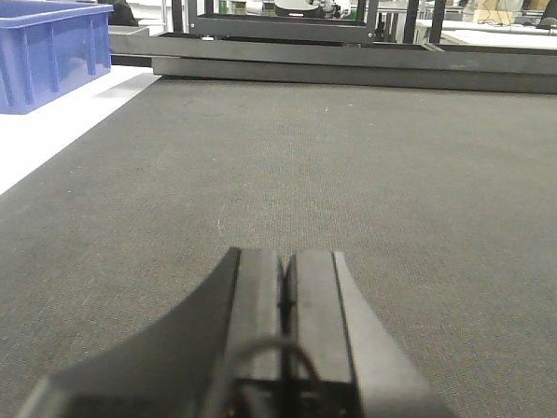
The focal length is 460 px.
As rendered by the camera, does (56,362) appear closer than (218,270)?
No

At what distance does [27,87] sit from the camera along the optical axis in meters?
0.755

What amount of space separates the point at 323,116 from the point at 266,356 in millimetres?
724

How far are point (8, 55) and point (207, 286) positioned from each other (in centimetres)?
79.1

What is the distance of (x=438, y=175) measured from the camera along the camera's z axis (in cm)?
56.5

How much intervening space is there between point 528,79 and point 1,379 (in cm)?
105.2

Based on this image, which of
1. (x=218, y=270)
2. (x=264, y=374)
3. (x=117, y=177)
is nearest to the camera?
(x=264, y=374)

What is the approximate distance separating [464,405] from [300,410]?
8.73 inches

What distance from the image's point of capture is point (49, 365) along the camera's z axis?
0.272 meters

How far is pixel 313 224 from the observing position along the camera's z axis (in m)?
0.440

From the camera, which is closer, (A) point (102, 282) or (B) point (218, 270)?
(B) point (218, 270)

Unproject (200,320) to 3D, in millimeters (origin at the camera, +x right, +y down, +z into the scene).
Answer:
(-14, 20, 83)

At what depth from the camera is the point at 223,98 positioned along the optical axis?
854 millimetres

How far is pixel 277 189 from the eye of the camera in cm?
50.7

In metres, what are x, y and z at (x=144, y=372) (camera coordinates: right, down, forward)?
(-0.019, 0.023, 0.066)

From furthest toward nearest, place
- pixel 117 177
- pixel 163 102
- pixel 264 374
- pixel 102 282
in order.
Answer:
pixel 163 102 > pixel 117 177 > pixel 102 282 > pixel 264 374

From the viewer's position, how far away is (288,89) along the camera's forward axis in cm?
93.1

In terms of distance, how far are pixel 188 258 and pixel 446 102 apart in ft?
2.301

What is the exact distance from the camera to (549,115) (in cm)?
84.3

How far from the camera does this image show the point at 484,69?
0.967m

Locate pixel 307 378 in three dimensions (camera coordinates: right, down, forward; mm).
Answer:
(5, 27, 77)

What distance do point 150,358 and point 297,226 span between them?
369 millimetres
